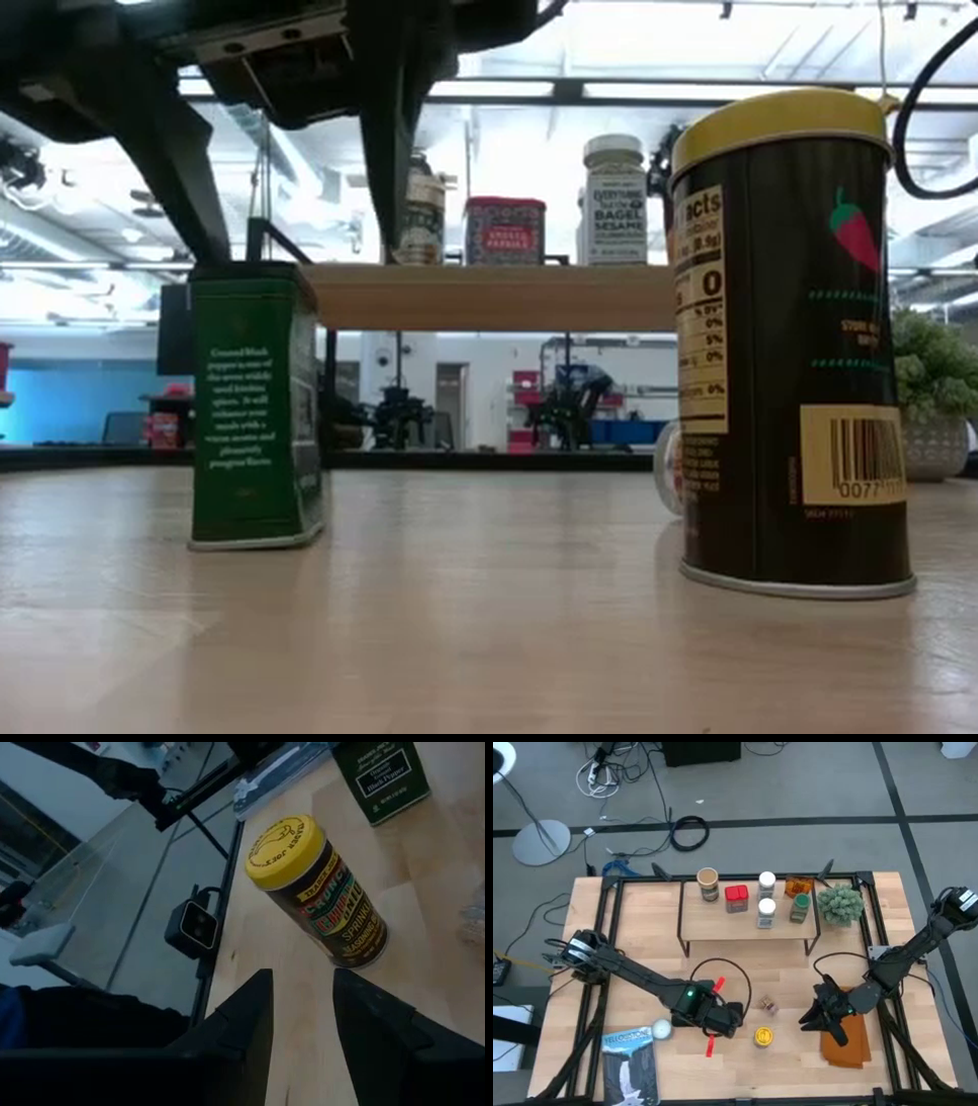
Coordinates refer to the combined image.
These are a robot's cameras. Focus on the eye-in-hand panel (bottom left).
How far the fingers are from the yellow-lidded jar at x=314, y=879 in cm? Leave out the unit.
8.5
